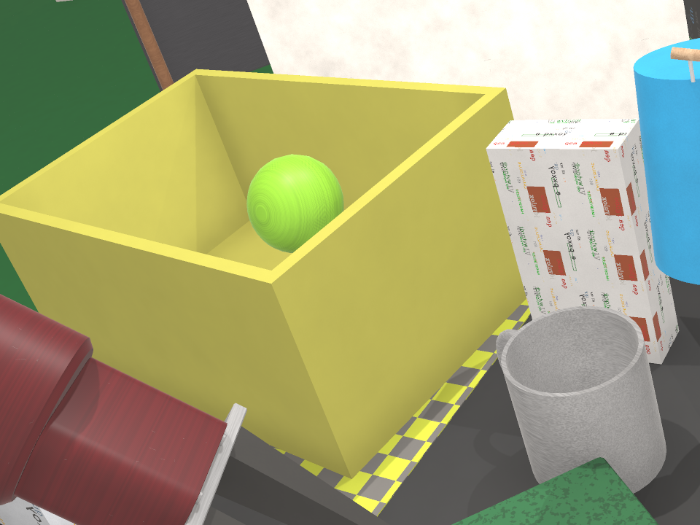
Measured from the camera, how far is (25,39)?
18.452 feet

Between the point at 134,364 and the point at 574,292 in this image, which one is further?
the point at 134,364

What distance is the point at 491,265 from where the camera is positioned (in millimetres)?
843

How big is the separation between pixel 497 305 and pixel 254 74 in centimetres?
33.4

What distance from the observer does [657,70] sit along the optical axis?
561 mm

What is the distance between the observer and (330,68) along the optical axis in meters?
1.447

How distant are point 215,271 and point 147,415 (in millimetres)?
324

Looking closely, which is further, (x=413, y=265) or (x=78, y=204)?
(x=78, y=204)

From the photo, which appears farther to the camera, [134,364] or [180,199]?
[180,199]

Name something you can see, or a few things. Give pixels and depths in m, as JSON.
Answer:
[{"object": "box", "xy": [583, 221], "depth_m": 0.731}]

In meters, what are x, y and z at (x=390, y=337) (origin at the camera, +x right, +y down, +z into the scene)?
(0.029, 0.053, 0.772)

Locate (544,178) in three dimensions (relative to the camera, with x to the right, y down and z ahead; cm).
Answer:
(12.9, -5.6, 72.7)

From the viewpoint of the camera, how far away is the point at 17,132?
14.393 feet

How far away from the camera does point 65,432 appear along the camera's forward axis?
378 millimetres

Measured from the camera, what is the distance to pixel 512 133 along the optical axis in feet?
2.436

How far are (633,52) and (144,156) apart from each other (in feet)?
1.953

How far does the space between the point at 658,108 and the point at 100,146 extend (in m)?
0.595

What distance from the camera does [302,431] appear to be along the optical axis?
775mm
